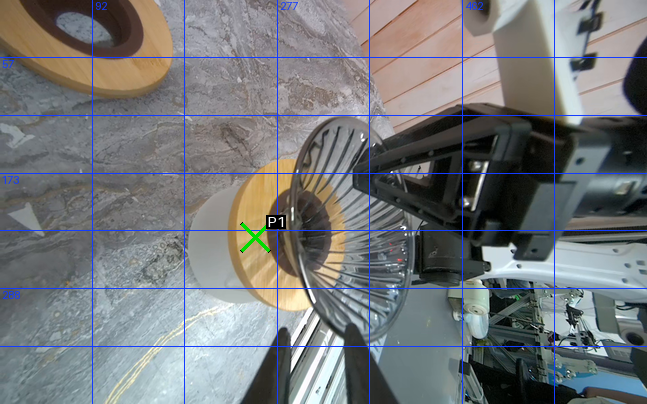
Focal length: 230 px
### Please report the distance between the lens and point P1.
13.6 centimetres

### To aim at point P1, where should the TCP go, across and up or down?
3.5 centimetres to the left, then 1.2 centimetres up

